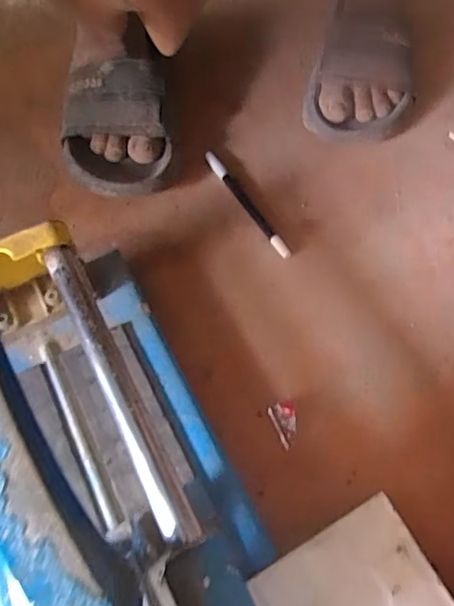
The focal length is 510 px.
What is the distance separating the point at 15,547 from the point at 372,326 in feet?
1.053

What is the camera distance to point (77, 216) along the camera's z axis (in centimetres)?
50.3

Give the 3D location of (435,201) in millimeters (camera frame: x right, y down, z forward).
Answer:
(209, -102, 495)

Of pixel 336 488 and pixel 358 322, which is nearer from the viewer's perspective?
pixel 336 488

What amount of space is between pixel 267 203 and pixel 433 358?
0.213 meters

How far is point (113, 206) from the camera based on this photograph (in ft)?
1.678

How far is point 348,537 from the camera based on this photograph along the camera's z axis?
337 mm

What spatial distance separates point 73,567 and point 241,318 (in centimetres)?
26.7

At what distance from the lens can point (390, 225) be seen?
485 mm

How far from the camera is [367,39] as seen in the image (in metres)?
0.501

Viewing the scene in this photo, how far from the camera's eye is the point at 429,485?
14.81 inches

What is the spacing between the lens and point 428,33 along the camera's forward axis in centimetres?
58.9

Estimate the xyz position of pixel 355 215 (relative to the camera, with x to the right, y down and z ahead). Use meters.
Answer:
(0.126, -0.086, 0.488)

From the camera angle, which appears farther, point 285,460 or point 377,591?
point 285,460

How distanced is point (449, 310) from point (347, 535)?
21.5 cm

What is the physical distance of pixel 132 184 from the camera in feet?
1.614

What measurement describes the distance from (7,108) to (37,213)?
0.150m

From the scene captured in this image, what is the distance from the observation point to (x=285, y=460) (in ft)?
1.305

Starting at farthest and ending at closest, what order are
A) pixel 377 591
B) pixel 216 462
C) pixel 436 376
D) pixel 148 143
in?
pixel 148 143 > pixel 436 376 > pixel 216 462 > pixel 377 591

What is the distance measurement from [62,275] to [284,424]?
0.199 m

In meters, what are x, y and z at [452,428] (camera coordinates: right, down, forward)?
(0.177, 0.098, 0.397)

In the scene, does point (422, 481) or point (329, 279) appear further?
point (329, 279)

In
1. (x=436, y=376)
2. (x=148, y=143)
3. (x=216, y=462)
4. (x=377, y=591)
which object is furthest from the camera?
(x=148, y=143)
